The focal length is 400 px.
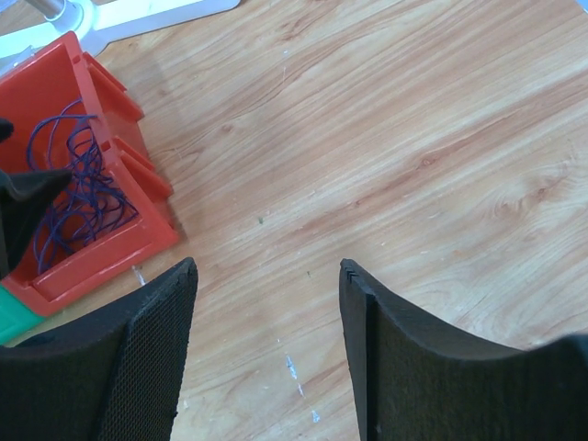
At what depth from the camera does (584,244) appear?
0.231 m

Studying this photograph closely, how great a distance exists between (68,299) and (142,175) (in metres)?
0.106

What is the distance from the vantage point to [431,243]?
25.5cm

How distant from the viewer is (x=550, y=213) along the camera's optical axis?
0.791 ft

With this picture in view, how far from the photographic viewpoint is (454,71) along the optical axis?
0.940 feet

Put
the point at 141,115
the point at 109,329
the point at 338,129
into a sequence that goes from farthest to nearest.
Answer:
the point at 141,115, the point at 338,129, the point at 109,329

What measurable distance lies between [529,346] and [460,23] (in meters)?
0.231

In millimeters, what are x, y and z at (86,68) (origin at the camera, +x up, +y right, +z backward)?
(110, -151, -281)

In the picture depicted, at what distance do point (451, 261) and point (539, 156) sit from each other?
0.088 metres

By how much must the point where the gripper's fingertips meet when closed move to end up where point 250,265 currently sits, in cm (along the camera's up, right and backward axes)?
(-1.4, -2.2, -13.5)

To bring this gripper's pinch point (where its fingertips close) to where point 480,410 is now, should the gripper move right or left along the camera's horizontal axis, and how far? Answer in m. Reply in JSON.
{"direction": "right", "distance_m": 0.033}

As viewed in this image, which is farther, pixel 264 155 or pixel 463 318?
pixel 264 155

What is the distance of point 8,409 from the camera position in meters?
0.051

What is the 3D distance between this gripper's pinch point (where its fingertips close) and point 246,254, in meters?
0.140

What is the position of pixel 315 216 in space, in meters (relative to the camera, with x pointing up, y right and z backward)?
(0.003, 0.015, -0.282)

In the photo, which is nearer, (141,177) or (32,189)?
(32,189)

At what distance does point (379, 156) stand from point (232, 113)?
0.129m

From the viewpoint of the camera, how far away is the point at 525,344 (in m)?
0.224

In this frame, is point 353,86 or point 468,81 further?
point 353,86

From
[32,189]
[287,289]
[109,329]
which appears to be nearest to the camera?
[109,329]

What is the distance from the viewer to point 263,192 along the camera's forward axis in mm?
299

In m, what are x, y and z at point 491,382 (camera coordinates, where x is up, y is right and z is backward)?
(-0.019, 0.023, -0.047)

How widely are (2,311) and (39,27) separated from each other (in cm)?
30.3

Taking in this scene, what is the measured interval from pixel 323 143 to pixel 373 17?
0.385 ft

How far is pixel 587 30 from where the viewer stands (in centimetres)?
26.9

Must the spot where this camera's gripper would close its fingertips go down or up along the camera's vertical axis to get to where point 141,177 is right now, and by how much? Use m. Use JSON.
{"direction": "up", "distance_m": 0.049}

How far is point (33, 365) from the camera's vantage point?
5.1 cm
